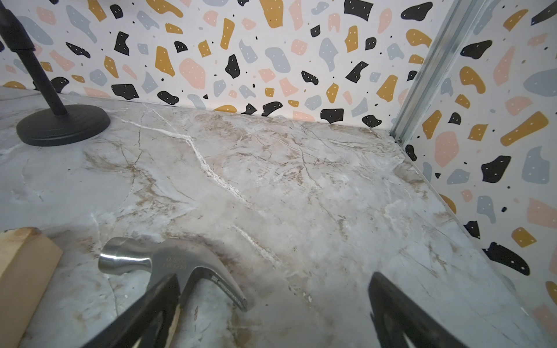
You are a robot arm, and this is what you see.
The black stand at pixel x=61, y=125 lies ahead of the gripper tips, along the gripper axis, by 24.1 cm.
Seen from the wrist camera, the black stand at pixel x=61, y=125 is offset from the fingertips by 33.9 cm left.
